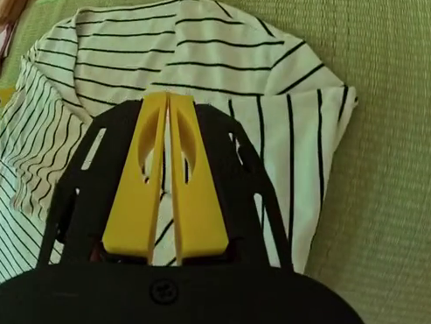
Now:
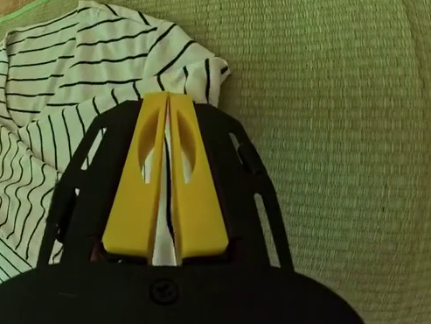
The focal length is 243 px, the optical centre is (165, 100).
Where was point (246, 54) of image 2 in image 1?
[371, 87]
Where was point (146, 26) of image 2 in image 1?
[269, 37]
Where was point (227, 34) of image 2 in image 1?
[354, 62]
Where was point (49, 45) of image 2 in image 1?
[136, 33]
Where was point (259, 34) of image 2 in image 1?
[384, 70]
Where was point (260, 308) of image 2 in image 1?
on the gripper
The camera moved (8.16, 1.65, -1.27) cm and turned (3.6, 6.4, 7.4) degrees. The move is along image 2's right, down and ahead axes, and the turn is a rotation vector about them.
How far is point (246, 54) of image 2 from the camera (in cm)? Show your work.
In image 1: (371, 87)
Lens distortion: too large to triangulate
Estimated depth ~ 18.6 cm
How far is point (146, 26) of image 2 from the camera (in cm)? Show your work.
In image 1: (269, 37)
Lens distortion: too large to triangulate
Estimated depth ~ 22.9 cm
